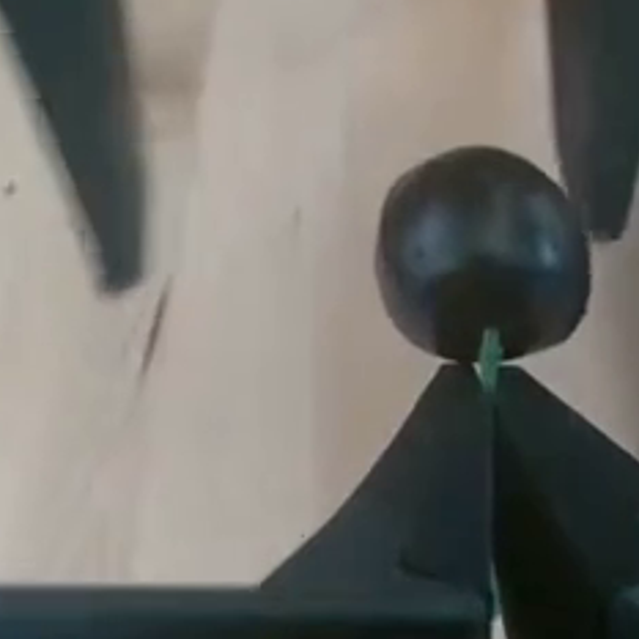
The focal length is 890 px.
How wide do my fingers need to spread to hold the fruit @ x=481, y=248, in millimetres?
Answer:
26 millimetres
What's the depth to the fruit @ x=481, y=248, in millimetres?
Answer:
102 millimetres
